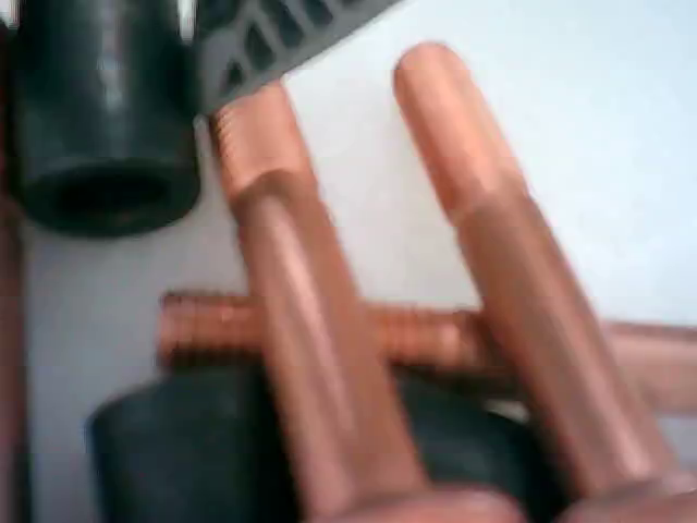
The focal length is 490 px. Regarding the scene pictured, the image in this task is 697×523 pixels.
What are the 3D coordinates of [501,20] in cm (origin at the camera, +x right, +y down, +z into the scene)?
(3.7, -5.4, 11.5)

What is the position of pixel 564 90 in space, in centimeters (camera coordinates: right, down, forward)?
(5.4, -3.9, 12.0)

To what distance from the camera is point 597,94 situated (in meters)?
0.120

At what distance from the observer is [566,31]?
0.116 meters

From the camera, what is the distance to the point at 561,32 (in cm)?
11.6

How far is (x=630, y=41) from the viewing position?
0.383 feet

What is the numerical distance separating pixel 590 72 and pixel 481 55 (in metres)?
0.027

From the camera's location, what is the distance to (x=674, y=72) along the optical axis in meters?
0.119

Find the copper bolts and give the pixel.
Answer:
(295, 284)

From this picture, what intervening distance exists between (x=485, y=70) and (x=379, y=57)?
26mm

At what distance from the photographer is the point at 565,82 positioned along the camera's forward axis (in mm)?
119

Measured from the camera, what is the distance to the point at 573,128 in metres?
0.122

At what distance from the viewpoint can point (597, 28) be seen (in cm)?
11.6

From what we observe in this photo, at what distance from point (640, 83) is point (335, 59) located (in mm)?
74
